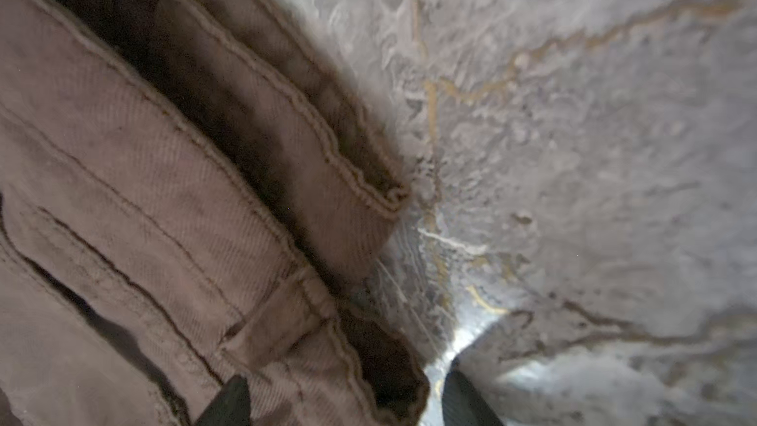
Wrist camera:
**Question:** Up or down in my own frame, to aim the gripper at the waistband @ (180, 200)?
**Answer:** The gripper should go up.

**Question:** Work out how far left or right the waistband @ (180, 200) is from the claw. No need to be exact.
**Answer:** About 4 centimeters to the left, I think.

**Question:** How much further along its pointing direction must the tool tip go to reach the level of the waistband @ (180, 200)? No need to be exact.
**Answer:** Around 2 centimeters forward.

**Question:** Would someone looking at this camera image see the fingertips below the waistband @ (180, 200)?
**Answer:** Yes.

